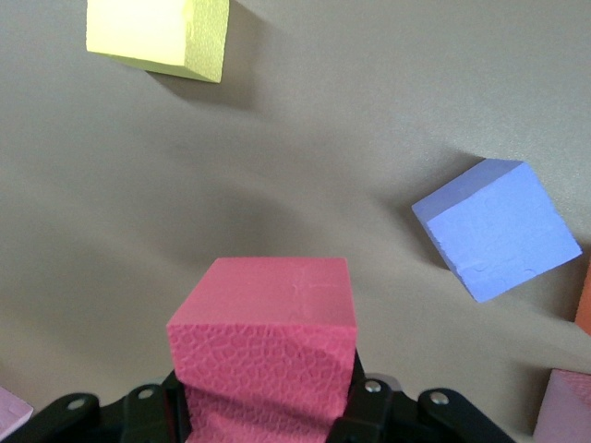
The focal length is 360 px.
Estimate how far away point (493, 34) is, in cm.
22.5
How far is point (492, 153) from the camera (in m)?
0.240
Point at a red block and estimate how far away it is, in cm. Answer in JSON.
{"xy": [268, 355], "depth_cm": 12.2}
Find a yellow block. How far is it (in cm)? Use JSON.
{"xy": [160, 36], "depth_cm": 20.3}
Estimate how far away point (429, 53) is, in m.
0.234
